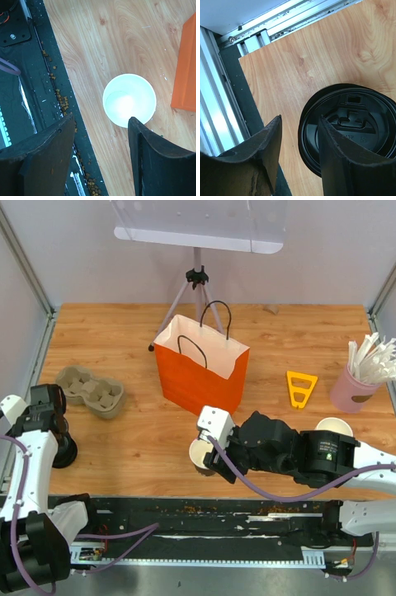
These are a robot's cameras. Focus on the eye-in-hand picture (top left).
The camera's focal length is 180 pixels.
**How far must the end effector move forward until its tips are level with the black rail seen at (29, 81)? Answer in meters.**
0.185

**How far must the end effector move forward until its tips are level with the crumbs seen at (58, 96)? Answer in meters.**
0.172

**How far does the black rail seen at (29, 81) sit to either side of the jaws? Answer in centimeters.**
left by 16.3

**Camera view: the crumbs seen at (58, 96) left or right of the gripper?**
left

